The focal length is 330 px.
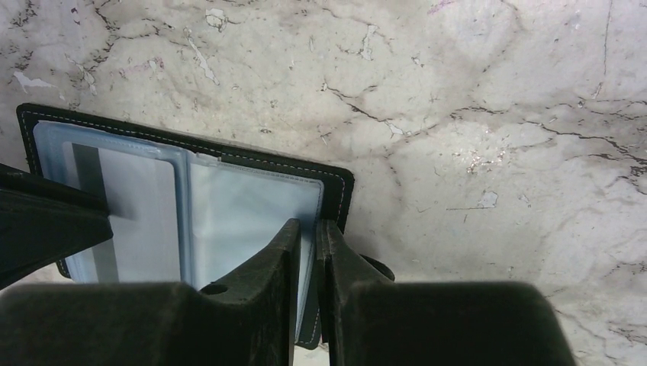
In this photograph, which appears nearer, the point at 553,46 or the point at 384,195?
the point at 553,46

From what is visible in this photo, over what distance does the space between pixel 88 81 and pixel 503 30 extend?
0.557 ft

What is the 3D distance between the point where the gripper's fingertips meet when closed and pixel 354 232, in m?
0.021

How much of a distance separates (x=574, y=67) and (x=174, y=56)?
14.9 cm

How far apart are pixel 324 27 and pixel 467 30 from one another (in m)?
0.050

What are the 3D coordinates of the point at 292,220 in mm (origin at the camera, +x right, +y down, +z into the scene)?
(-14, 15, 139)

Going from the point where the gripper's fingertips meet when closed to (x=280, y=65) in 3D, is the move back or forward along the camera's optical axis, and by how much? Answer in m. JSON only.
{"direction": "back", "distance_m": 0.021}

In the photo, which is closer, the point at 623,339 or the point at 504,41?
the point at 504,41

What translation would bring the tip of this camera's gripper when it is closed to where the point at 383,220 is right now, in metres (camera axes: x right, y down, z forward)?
(0.033, -0.002, 0.000)

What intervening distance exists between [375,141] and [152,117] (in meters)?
0.099

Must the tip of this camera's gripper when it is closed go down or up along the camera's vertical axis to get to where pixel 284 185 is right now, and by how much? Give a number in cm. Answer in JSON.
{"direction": "up", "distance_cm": 1.8}

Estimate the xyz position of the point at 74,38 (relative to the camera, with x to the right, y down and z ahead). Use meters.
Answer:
(-0.106, -0.062, 0.138)

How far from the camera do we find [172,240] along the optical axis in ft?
0.538

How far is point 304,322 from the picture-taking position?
174 millimetres

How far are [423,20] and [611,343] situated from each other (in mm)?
173

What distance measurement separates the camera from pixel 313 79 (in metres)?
0.129

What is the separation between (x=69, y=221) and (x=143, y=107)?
2.22 inches

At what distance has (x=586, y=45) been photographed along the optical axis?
0.109 meters

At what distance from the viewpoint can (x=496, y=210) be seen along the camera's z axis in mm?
138

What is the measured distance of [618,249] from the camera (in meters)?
0.136

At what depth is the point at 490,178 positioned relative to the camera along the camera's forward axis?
13.3cm

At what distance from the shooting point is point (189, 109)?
0.142 meters

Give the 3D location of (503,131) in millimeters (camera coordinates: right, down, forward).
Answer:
(68, -20, 125)

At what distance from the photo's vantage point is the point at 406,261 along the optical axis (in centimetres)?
15.6

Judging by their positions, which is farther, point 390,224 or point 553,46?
point 390,224
